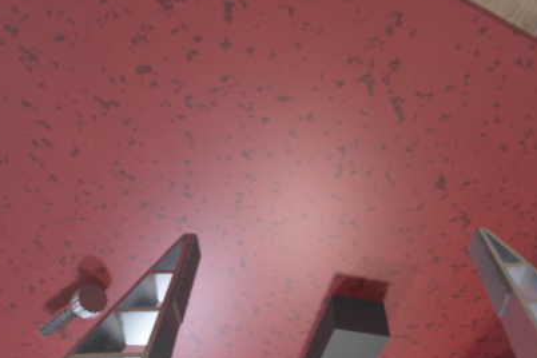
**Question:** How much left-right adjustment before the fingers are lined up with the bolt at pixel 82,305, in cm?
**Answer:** Left by 14.3 centimetres.

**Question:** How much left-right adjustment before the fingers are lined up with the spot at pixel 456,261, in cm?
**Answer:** Right by 8.1 centimetres.

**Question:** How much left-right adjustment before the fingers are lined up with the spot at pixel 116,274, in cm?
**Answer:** Left by 12.7 centimetres.

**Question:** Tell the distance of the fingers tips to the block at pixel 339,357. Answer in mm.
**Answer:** 156 millimetres.

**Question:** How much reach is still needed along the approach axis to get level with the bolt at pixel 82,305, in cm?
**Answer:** 5.9 centimetres.

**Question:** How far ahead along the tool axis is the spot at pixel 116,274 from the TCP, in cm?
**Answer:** 7.6 centimetres.

